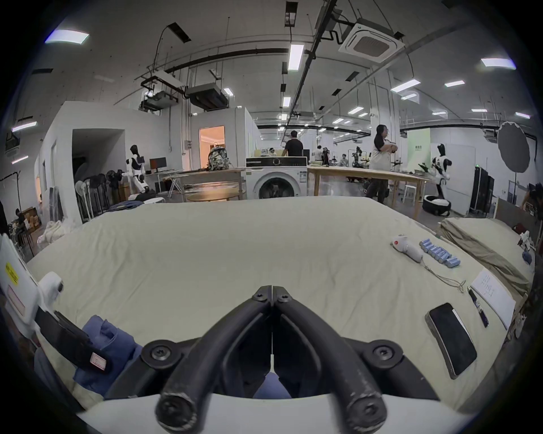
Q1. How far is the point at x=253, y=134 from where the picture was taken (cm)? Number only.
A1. 724.1

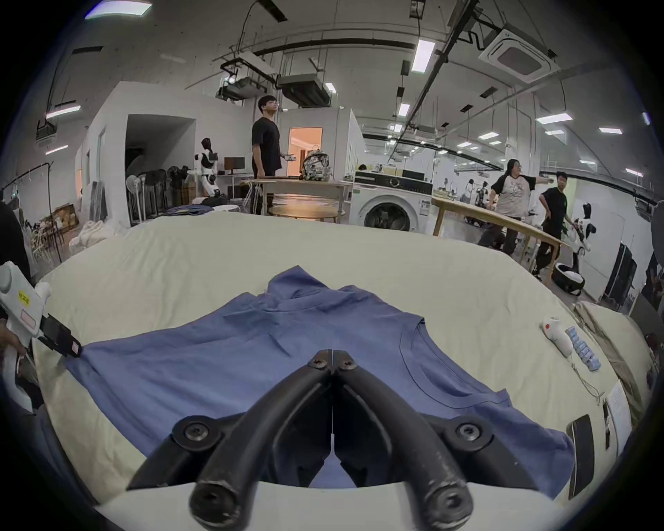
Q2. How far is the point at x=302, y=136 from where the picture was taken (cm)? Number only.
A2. 571.7

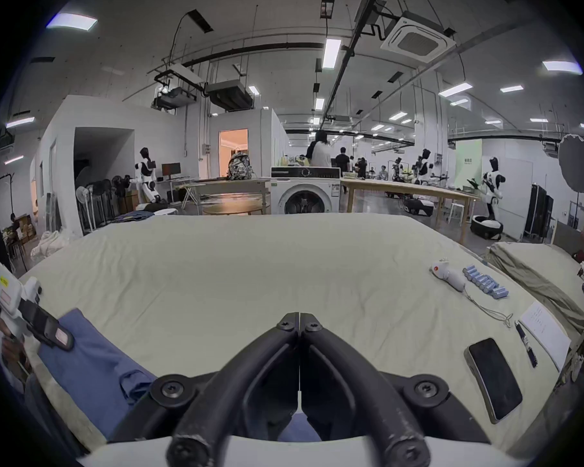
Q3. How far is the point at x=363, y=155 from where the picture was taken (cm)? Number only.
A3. 746.2

